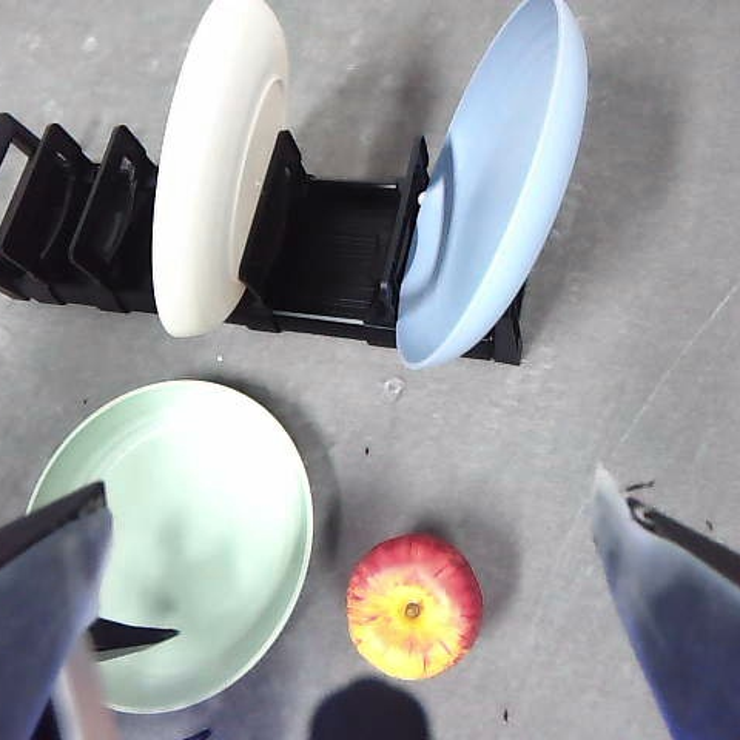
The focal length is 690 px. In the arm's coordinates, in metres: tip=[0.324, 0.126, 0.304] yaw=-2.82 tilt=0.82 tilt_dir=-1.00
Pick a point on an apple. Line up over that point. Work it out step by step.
Apple: pixel (417, 606)
Going straight down, the gripper lands at: (471, 608)
Offset right in the image ≈ -0.026 m
Offset up in the image ≈ 0.001 m
Image right, in the arm's axes = (cos(yaw), sin(yaw)) = (cos(-2.82), sin(-2.82)) = (-0.949, -0.316)
Image up, in the arm's axes = (-sin(yaw), cos(yaw)) = (0.316, -0.949)
Move = offset right · image right + offset up · image up = -0.026 · (-0.949, -0.316) + 0.001 · (0.316, -0.949) = (0.025, 0.007) m
Target = tip + move = (0.324, 0.126) + (0.025, 0.007) = (0.349, 0.133) m
Distance to move = √(0.025² + 0.007²) = 0.026 m
Lined up before the move (within 0.02 m)? 0.026 ≥ 0.02, so no
